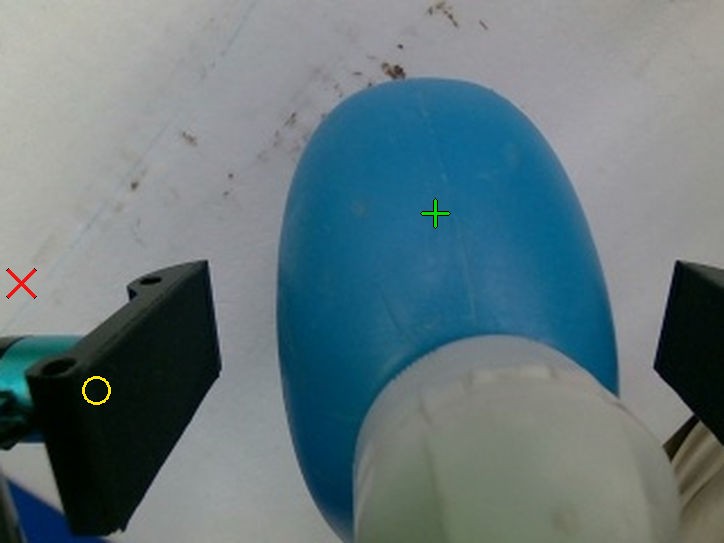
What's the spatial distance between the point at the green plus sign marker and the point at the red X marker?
23 centimeters
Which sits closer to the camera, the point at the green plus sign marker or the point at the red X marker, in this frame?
the point at the green plus sign marker
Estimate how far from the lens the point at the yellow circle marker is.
7 centimeters
